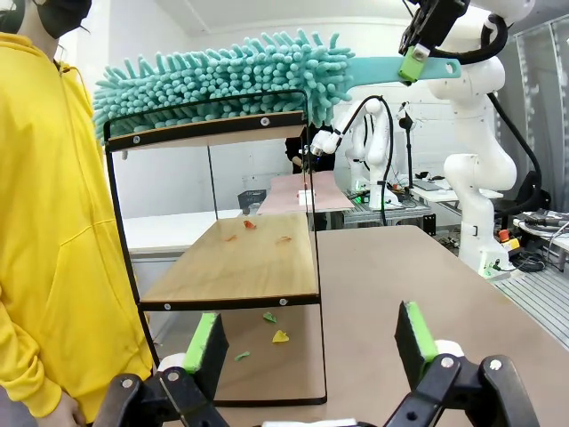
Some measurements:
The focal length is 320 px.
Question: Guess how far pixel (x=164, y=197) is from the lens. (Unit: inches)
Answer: 97.6 in

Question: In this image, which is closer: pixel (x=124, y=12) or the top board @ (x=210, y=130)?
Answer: The top board @ (x=210, y=130)

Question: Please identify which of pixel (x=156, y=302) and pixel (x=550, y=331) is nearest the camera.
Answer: Pixel (x=156, y=302)

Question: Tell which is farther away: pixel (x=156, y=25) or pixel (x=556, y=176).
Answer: Pixel (x=556, y=176)

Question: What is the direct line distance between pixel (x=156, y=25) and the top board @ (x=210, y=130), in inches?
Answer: 112.1 in

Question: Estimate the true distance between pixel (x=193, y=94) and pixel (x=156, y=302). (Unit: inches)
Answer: 8.7 in

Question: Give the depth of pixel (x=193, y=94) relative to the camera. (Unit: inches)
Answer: 10.5 in

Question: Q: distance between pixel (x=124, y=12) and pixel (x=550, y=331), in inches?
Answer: 108.7 in

